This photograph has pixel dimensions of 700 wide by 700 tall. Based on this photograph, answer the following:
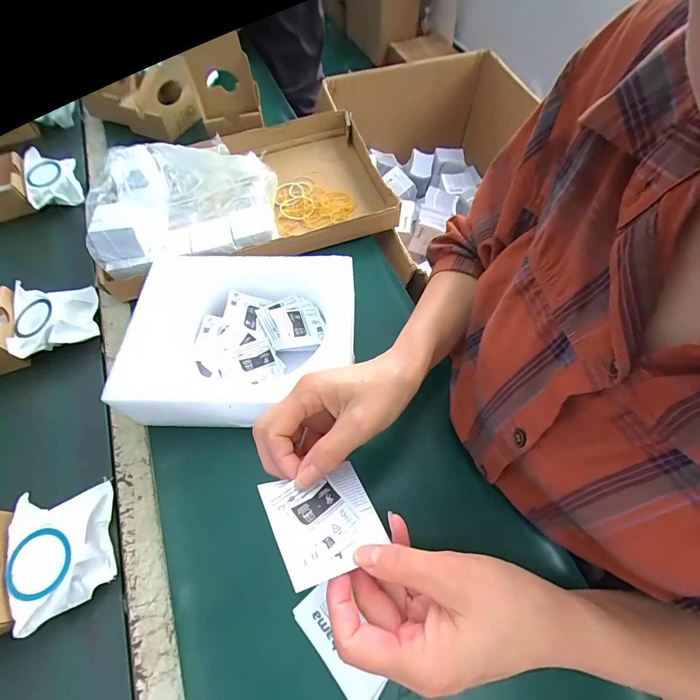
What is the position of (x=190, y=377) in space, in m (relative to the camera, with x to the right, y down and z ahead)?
(-0.170, 0.029, 0.390)

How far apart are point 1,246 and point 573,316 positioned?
32.02 inches

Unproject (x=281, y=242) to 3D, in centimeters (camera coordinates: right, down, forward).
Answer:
(-9.1, -14.3, 48.4)

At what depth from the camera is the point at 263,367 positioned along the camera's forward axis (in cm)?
40.8

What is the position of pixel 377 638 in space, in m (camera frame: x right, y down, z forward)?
(0.015, 0.158, 0.200)

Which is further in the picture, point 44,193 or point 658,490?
point 44,193

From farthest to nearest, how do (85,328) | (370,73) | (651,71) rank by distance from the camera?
(370,73) → (85,328) → (651,71)

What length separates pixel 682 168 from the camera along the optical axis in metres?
0.166

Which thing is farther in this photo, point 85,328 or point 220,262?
point 85,328

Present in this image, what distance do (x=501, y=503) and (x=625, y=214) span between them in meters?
0.319

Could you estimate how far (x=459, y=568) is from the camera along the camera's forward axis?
0.209 metres

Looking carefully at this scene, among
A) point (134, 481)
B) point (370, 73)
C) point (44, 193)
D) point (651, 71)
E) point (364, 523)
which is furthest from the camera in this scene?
point (370, 73)

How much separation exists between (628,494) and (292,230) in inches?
19.35

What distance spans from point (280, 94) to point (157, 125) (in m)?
0.226

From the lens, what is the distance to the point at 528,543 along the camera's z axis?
37.6cm

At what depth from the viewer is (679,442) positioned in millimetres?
183

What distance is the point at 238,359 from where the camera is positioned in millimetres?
402

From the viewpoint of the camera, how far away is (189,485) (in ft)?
1.233

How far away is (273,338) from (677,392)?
344 mm

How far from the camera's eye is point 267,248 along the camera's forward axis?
0.485 meters

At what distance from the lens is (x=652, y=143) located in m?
0.179

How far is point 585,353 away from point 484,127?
1.047 metres

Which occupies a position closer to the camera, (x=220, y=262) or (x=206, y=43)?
(x=220, y=262)
